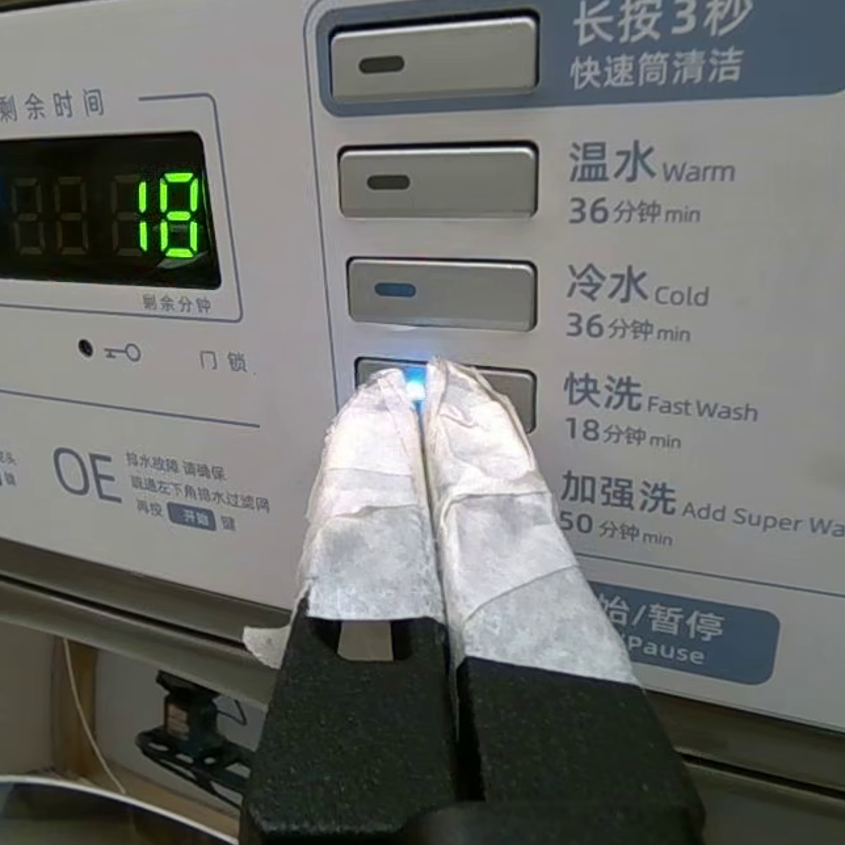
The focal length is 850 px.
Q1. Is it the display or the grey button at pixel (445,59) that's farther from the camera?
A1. The display.

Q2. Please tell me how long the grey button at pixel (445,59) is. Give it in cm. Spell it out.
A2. Three centimetres.

